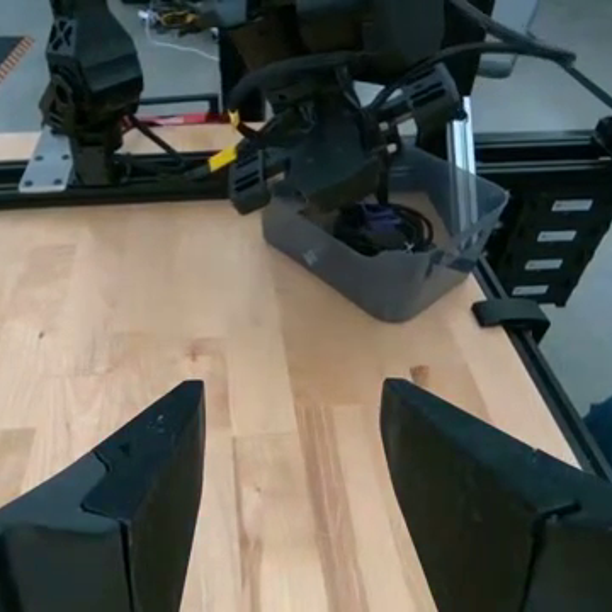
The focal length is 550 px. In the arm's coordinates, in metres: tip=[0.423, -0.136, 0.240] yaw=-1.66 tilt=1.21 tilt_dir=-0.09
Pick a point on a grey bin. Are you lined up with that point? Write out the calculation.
Grey bin: pixel (376, 279)
Where the gripper would land if lowered straight down: below the picture
Offset right in the picture ~ 0.098 m
Offset up in the picture ~ 0.280 m
Picture right, in the arm's axes = (cos(yaw), sin(yaw)) = (cos(-1.66), sin(-1.66)) = (-0.089, -0.996)
Picture up, in the arm's axes = (-sin(yaw), cos(yaw)) = (0.996, -0.089)
Move = offset right * picture right + offset up * picture up = 0.098 * (-0.089, -0.996) + 0.280 * (0.996, -0.089) = (0.270, -0.123) m
Target = tip + move = (0.423, -0.136) + (0.270, -0.123) = (0.693, -0.259) m
Length of the move = sqrt(0.270**2 + (-0.123)**2) = 0.297 m
Lined up (within 0.02 m)? 0.297 >= 0.02, so no
